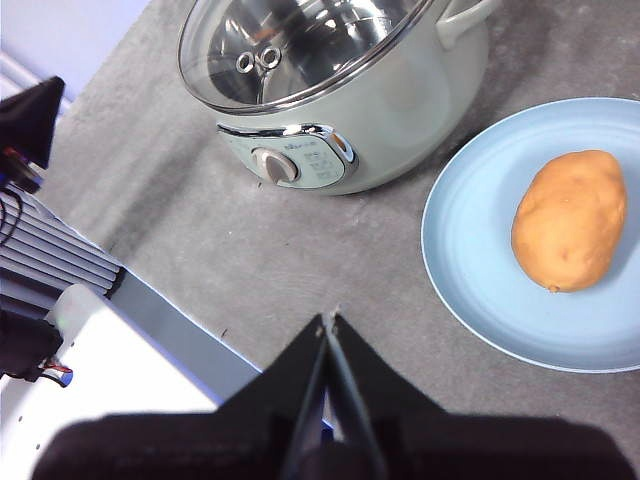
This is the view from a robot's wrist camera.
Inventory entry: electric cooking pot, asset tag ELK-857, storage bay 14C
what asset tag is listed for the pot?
ELK-857
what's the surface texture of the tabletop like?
It has a mottled grey look, like stone or concrete.
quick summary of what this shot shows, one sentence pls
A wrist-camera view of a grey tabletop with an electric pot and a plate holding an orange-brown potato-like item, with dark gripper fingers at the bottom edge.
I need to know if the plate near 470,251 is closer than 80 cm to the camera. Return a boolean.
true
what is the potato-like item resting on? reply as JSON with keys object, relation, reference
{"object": "potato-like item", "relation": "on", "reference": "light blue plate"}
